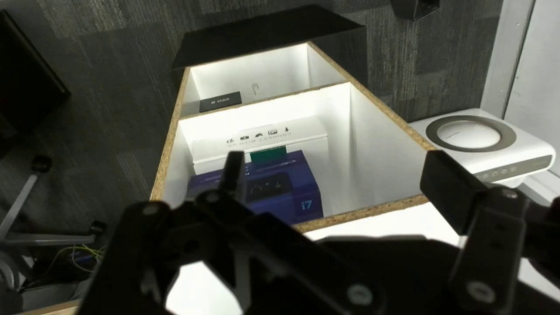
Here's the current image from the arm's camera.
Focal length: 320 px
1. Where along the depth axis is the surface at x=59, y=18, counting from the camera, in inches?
About 45.4 in.
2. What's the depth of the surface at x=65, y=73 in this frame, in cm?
Looks like 124.7 cm.
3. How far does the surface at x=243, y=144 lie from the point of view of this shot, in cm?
It's roughly 57.1 cm from the lens.
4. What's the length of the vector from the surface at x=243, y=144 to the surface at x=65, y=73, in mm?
My estimate is 1070 mm.
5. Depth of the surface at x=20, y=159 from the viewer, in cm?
Roughly 136.3 cm.
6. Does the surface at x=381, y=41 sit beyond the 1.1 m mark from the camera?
yes
